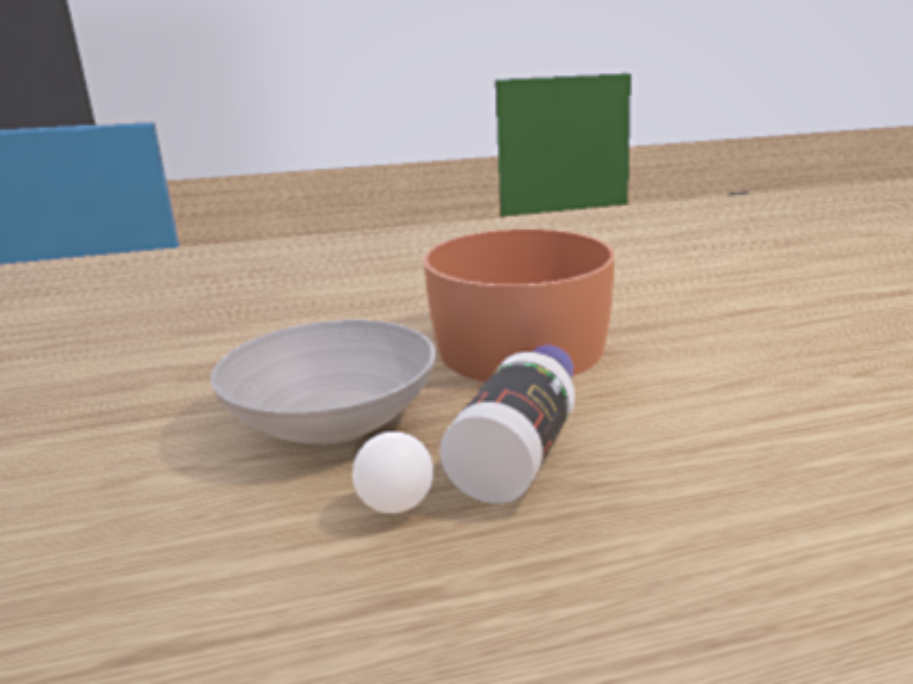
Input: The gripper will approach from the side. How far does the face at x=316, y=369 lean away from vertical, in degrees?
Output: 47
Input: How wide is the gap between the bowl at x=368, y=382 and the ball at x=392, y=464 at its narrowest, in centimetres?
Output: 2.6
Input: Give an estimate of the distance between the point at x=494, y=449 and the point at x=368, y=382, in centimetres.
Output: 16.1
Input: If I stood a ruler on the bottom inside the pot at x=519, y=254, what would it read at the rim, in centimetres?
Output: 6.6
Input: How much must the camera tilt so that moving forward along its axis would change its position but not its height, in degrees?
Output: 23
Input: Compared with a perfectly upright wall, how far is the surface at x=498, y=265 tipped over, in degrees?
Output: 3
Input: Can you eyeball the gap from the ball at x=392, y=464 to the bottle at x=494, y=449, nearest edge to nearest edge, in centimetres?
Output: 0.5
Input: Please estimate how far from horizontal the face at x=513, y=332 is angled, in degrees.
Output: 86
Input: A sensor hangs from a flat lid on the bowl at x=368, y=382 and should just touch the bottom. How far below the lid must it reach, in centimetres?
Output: 3.8
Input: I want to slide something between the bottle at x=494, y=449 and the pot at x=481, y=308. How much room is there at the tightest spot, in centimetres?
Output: 1.7
